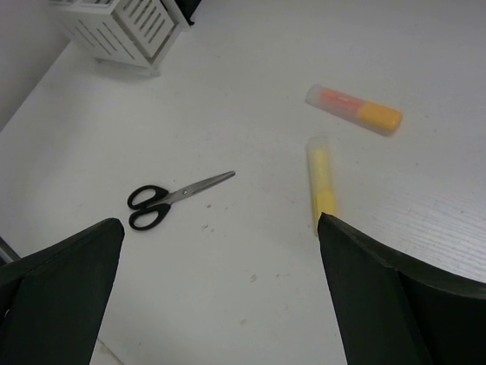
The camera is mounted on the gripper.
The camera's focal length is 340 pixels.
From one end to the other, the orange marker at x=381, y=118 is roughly 120 millimeters.
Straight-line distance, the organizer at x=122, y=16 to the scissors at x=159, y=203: 276 millimeters.
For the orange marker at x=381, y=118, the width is 27 millimeters.
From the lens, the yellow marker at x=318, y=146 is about 403 millimeters away.
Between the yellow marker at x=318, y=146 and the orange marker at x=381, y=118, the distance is 75 millimeters.
